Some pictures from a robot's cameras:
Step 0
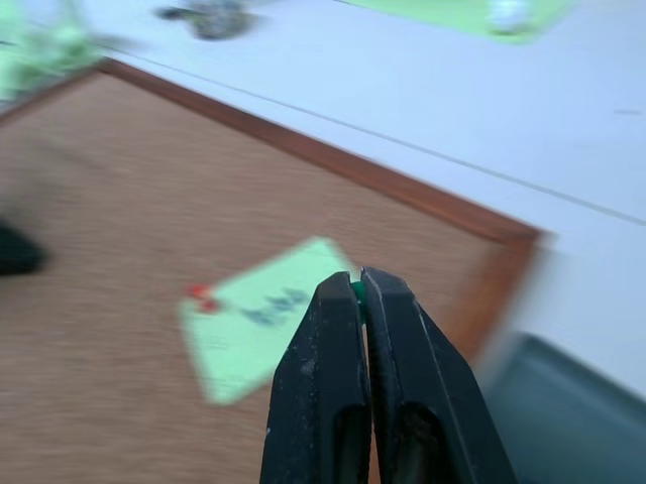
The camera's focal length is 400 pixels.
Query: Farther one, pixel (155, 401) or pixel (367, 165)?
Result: pixel (367, 165)
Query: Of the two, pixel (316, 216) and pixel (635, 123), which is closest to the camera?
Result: pixel (316, 216)
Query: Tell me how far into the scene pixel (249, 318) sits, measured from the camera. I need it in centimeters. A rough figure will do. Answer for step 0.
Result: 17
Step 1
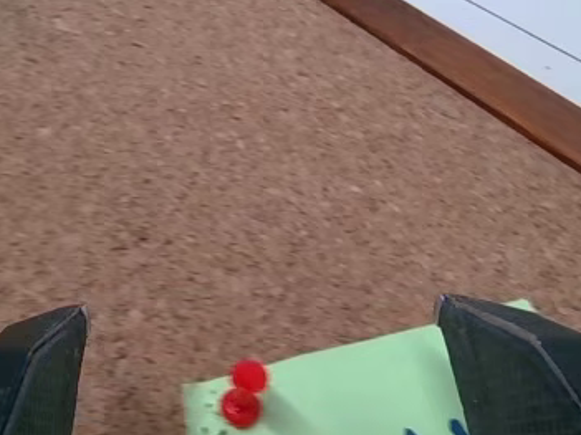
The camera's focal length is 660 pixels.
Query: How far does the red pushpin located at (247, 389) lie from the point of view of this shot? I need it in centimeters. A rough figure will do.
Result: 11
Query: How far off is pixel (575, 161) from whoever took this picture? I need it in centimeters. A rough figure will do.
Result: 17
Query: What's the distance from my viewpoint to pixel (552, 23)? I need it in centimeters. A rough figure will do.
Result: 25
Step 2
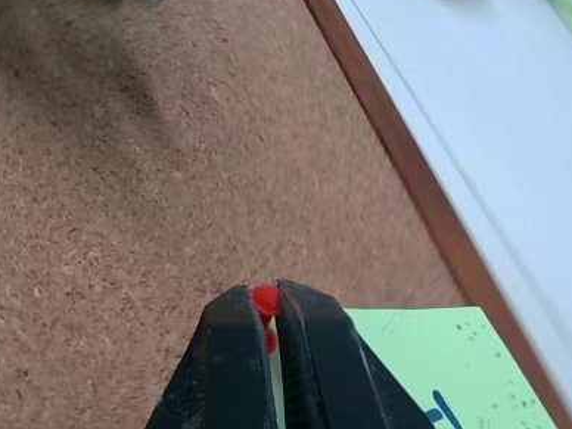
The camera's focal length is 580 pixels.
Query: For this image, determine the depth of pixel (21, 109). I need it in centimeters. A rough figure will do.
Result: 18
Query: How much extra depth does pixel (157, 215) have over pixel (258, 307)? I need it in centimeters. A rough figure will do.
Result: 9
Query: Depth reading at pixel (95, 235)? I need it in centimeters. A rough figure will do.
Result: 17
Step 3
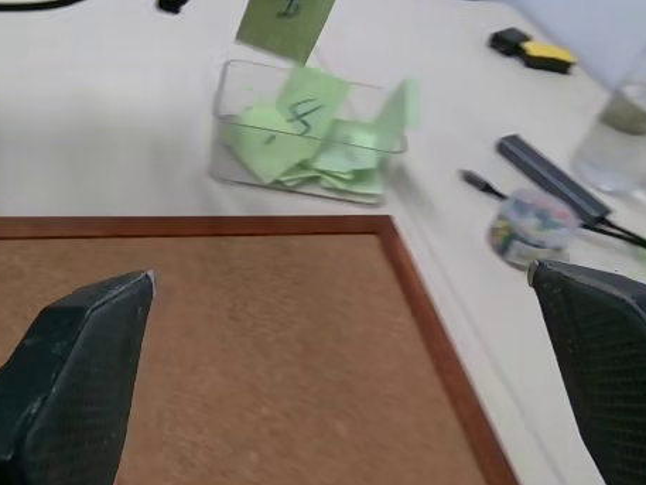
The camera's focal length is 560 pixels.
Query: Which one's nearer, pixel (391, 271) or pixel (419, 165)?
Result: pixel (391, 271)
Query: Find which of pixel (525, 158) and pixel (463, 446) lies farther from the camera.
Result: pixel (525, 158)
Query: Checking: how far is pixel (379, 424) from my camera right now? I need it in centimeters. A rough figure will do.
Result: 30
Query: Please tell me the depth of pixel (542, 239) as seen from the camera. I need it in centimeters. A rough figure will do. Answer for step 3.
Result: 43
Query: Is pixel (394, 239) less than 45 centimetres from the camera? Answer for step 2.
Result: yes
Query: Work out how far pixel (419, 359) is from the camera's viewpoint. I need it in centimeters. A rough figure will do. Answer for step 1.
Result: 13
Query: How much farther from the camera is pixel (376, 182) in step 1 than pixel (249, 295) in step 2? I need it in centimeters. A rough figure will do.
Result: 7
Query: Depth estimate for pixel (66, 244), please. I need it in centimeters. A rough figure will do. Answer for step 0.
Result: 21
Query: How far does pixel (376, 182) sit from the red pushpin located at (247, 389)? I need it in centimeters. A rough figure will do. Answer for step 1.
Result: 7
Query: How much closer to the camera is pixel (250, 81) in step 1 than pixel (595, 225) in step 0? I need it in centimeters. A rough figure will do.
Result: 3
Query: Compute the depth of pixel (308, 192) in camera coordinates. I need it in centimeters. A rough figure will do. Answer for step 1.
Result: 16
